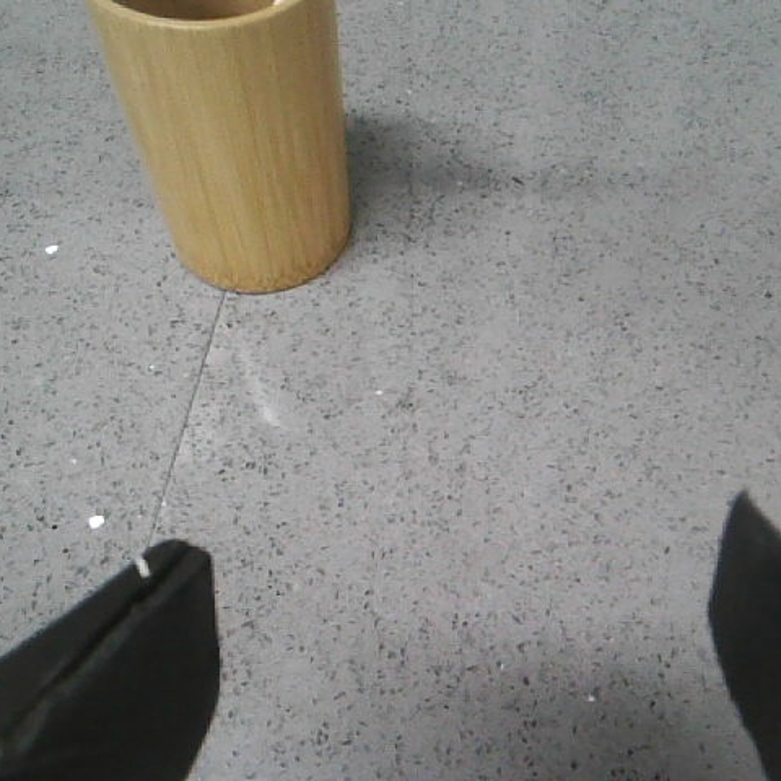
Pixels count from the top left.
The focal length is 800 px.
Alignment to the bamboo holder seen at [226, 85], two components please: lateral and vertical. (in centimeters) Answer in JSON. Positive means right and up. Answer: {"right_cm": -7.3, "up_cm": 6.6}
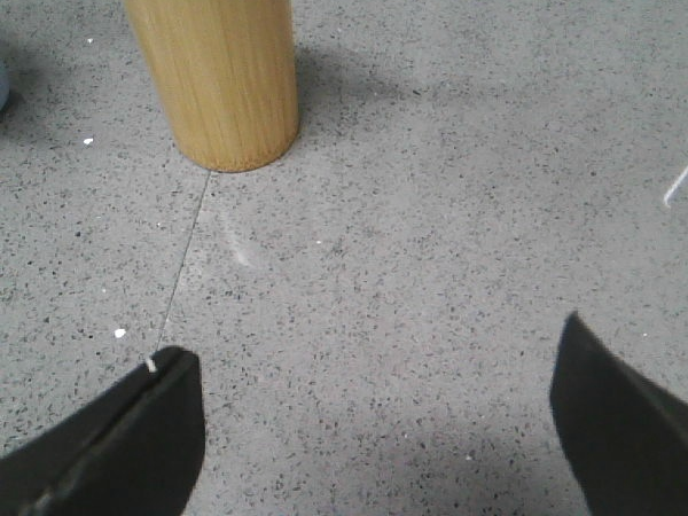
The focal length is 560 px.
Alignment to the bamboo holder seen at [212, 28], two components please: lateral and vertical. (in centimeters) Answer in JSON. Positive means right and up. Answer: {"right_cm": -7.2, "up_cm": 6.5}
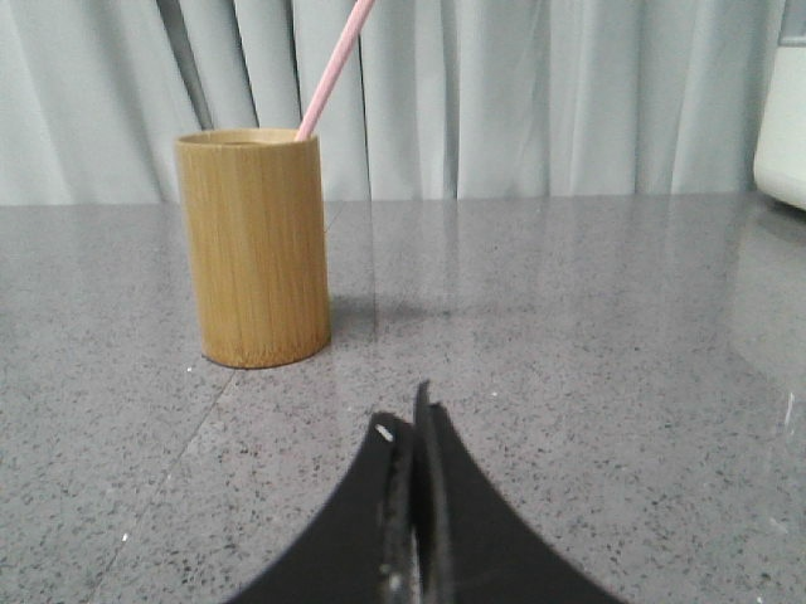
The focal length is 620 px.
Alignment to the bamboo holder seen at [249, 183], two components please: lateral and vertical. (in centimeters) Answer in JSON. Positive means right and up. Answer: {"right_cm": -8.3, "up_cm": 0.8}
